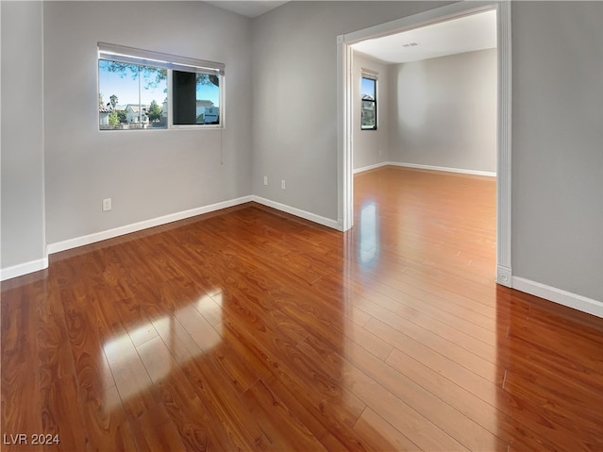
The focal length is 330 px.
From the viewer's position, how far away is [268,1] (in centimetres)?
398

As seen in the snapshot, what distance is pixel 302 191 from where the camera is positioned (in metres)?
4.28

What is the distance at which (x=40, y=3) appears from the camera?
260cm

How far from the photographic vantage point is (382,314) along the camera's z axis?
2159mm

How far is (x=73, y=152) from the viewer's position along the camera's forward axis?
323cm

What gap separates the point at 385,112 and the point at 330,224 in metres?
6.17

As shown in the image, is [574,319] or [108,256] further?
[108,256]

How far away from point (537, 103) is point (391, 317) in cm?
170

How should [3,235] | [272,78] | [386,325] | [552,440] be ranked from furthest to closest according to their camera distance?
[272,78], [3,235], [386,325], [552,440]

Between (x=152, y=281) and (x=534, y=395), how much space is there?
2.52 m

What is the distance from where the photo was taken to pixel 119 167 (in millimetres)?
3610

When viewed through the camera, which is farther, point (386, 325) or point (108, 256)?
point (108, 256)

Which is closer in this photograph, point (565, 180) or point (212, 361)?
point (212, 361)

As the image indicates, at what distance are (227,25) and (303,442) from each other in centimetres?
469

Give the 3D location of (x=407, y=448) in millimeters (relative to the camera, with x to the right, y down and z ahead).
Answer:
(396, 835, 1249)

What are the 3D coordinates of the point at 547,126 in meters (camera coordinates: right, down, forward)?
(1.59, -0.64, 2.15)

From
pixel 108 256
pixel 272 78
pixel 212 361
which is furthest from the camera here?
pixel 272 78

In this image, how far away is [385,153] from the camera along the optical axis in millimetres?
9153

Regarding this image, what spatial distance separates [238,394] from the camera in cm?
151

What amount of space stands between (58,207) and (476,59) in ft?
26.8

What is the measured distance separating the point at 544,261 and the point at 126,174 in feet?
12.9

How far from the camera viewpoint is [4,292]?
2.47 m

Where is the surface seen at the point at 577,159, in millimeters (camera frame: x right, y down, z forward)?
(1714, -411, 2070)
